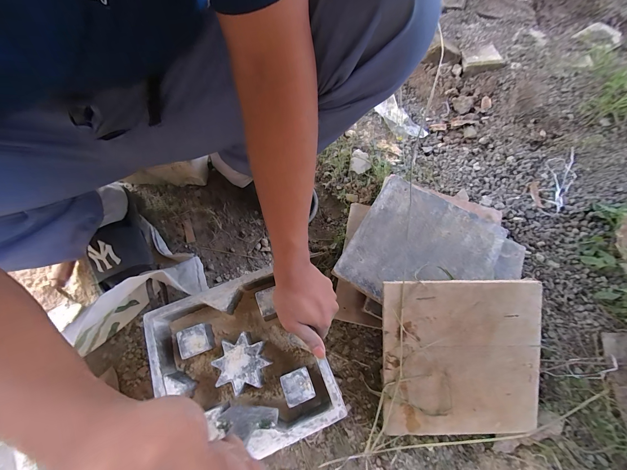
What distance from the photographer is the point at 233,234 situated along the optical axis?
59.0 cm

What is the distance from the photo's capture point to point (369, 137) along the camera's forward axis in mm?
672

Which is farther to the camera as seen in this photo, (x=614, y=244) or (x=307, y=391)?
(x=614, y=244)

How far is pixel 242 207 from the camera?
23.93 inches

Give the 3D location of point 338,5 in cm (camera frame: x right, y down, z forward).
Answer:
(2.2, -20.0, 23.1)

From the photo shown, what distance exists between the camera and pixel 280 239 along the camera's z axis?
1.108 feet

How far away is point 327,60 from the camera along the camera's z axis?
10.23 inches

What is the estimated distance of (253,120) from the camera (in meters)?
0.269

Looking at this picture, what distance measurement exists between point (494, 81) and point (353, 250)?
667 mm

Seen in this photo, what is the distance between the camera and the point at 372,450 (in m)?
0.412

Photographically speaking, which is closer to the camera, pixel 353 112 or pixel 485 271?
pixel 353 112

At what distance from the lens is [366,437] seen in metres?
0.442

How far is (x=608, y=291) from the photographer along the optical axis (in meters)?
0.517

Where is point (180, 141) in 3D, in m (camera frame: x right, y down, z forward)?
(-0.202, -0.142, 0.404)

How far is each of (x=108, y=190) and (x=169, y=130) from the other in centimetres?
25.7

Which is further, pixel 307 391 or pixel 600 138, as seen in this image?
pixel 600 138

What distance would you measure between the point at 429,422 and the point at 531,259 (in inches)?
15.14

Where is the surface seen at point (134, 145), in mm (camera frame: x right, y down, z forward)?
(-265, -134, 395)

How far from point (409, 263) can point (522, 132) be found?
0.510 meters

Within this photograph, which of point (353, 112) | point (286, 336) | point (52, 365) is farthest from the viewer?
point (286, 336)

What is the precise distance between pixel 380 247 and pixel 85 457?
1.471ft

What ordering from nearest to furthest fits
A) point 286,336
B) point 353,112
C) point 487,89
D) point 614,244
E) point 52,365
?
point 52,365, point 353,112, point 286,336, point 614,244, point 487,89

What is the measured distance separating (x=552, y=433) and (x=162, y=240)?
0.791 m
